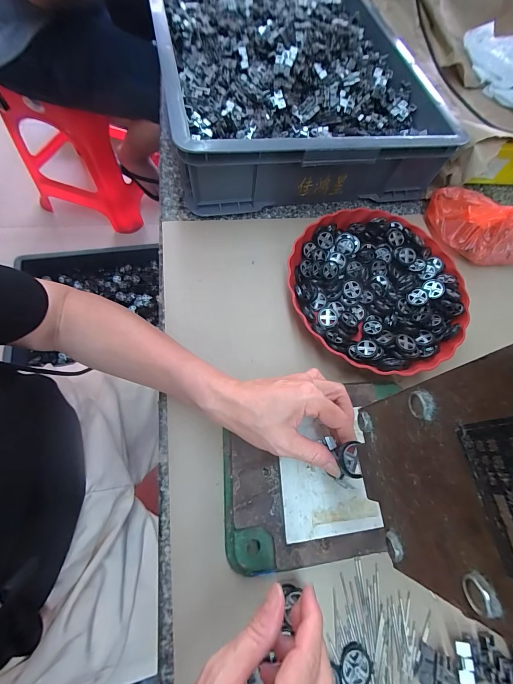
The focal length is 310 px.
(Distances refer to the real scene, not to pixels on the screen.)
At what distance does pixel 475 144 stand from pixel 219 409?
0.549 metres

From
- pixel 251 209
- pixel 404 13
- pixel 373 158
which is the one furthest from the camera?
pixel 404 13

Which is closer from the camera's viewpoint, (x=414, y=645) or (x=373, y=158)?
(x=414, y=645)

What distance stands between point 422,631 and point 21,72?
1.286 metres

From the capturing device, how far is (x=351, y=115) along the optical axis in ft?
1.607

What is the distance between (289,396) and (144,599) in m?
0.379

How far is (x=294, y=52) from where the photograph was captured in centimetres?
45.7

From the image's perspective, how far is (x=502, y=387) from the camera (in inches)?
3.24

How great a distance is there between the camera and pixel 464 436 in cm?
9.9

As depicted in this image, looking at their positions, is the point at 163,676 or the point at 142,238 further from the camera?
the point at 142,238

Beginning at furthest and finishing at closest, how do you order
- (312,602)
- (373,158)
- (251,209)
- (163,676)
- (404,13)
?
(404,13)
(251,209)
(373,158)
(163,676)
(312,602)

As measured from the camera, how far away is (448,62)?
1.802 ft

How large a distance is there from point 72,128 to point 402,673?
4.204ft

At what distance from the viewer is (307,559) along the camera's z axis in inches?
11.67

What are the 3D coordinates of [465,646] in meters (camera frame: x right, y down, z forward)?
(0.195, 0.275, 0.301)

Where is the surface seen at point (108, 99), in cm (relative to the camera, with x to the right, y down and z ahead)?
(-39.1, -66.3, 81.2)

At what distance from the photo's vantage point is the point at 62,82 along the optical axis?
0.782m

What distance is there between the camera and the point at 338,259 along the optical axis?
0.419 m

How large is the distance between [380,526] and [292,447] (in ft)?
0.384

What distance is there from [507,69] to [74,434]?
1.036 metres

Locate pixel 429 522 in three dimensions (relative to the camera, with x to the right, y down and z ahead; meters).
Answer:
(0.069, 0.069, 0.125)

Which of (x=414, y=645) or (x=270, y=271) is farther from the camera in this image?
(x=270, y=271)

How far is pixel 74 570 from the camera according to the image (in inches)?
15.97
